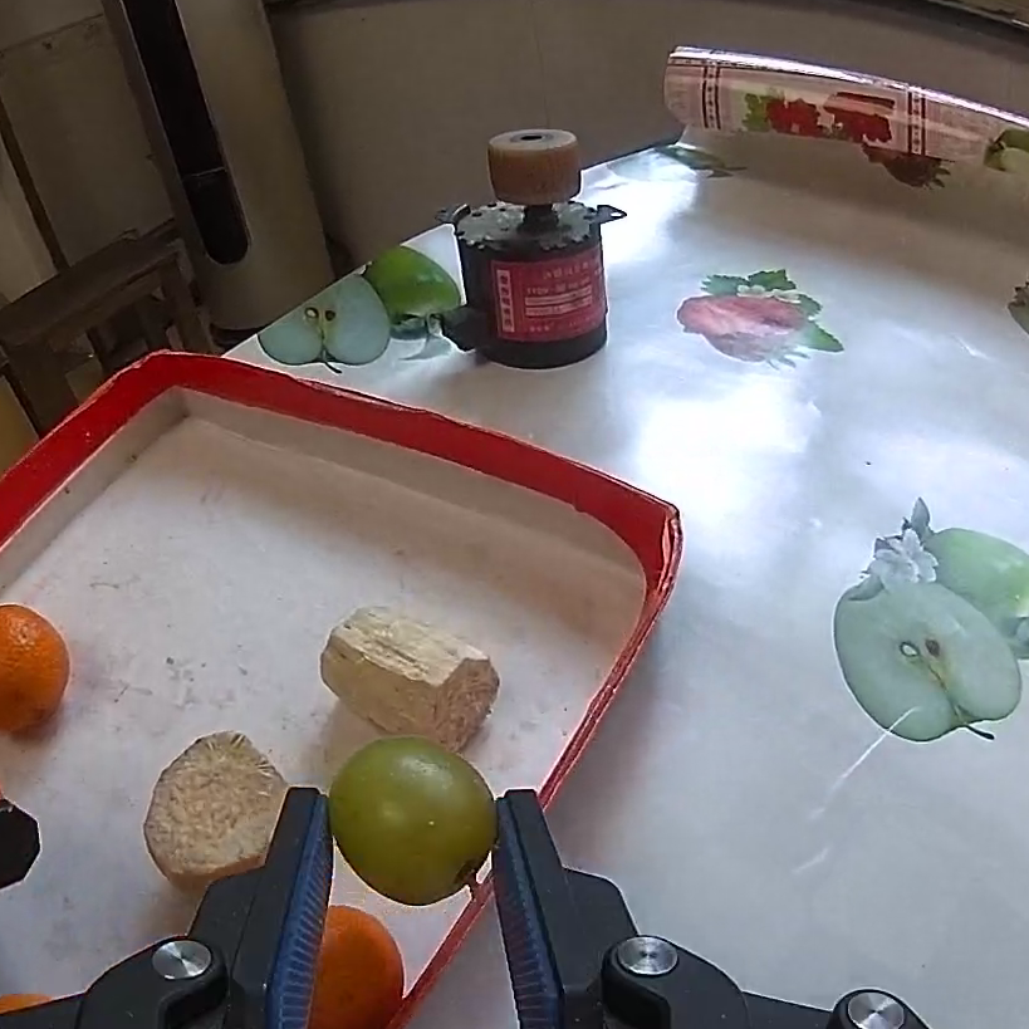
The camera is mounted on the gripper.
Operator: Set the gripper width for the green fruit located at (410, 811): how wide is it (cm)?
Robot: Around 2.6 cm, I'd say.
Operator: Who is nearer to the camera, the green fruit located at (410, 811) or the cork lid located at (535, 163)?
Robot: The green fruit is closer to the camera.
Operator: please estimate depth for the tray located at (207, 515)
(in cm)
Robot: 25.2 cm from the camera.
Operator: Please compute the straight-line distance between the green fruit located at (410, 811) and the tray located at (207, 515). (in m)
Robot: roughly 0.167 m
